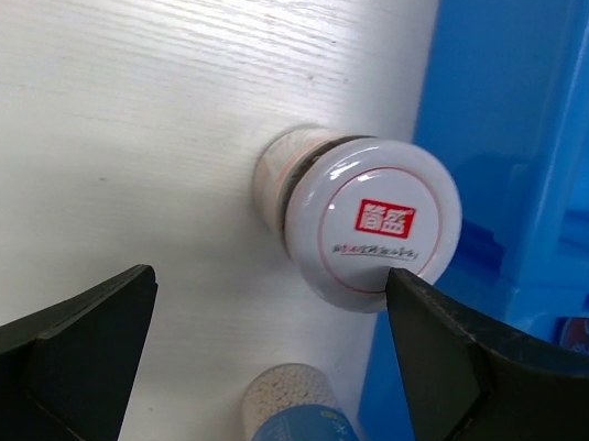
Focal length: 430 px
Less than 500mm between the lens and the point at <203, 57>? Answer in JSON.
=> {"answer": true}
Tell me the distance between the camera and the point at <146, 12>. Answer in millimeters. Answer in JSON.
=> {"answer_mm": 196}
What's the range from the camera to the point at <75, 288>? Answer in millimeters. Answer in JSON.
=> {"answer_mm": 219}
If you stretched a string from the point at <571, 218> straight to the point at <146, 12>, how long would it be? Answer in millimeters. Answer in JSON.
=> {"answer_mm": 249}
So which is further, the point at <322, 222> or the point at <342, 62>? Answer in JSON.
=> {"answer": "point at <342, 62>"}
What distance is the point at <538, 296> from the camera at? Answer in millimeters. Answer in JSON.
=> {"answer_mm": 147}
What distance is the point at <571, 218> from the camera at? Answer in millimeters. Answer in JSON.
=> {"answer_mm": 247}
